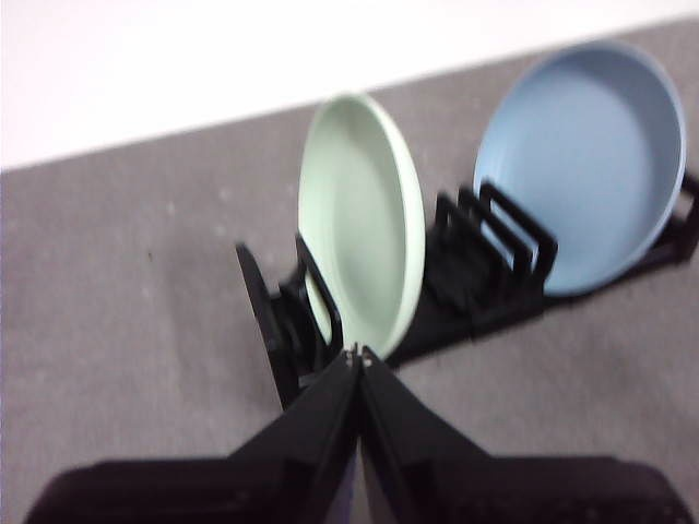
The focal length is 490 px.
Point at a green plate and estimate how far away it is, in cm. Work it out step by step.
Position in the image: (363, 226)
Opposite edges: (361, 95), (361, 343)
Apparent size = 343 - 95 = 248 px
Real size: about 18.3 cm
Distance from the camera = focal length * real size / apparent size = 490 * 18.3 / 248 = 36.2 cm
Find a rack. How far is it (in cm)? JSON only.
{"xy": [482, 280], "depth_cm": 43.2}
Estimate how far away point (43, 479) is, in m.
0.356
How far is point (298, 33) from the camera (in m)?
0.719
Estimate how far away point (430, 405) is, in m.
0.381
